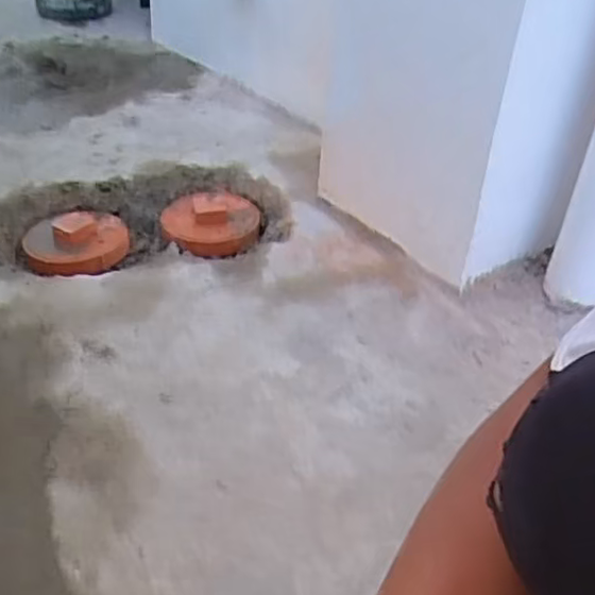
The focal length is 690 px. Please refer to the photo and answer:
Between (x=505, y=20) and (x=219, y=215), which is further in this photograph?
(x=505, y=20)

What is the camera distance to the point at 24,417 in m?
0.753

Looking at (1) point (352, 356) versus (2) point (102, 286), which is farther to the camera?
(2) point (102, 286)

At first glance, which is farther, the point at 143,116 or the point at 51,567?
the point at 143,116

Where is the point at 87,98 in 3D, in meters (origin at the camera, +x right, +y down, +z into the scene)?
(-0.459, -0.437, 1.465)

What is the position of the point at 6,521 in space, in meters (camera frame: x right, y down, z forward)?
(-0.287, 0.221, 0.647)

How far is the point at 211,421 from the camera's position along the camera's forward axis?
761 millimetres

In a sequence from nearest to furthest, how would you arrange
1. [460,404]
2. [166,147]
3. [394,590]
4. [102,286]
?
[394,590] < [460,404] < [102,286] < [166,147]

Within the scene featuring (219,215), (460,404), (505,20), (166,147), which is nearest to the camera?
(460,404)

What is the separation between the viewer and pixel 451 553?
0.401m

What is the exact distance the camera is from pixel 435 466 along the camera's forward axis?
2.341ft

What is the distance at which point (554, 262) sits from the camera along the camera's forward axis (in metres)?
0.976

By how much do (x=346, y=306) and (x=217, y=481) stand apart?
0.336 m

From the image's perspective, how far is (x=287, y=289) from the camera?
95.9 cm

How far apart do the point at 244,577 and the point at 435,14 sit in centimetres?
110.0

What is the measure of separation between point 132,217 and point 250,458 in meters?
0.626

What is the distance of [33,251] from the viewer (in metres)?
1.063

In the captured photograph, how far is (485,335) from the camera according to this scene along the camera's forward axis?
0.897m

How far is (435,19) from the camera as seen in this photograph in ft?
4.343

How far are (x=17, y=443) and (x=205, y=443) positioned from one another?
0.207 m

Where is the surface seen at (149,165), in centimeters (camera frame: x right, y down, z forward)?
(-27.9, -24.9, 126.9)

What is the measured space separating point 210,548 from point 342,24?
40.66 inches

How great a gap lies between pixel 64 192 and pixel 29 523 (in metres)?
0.715
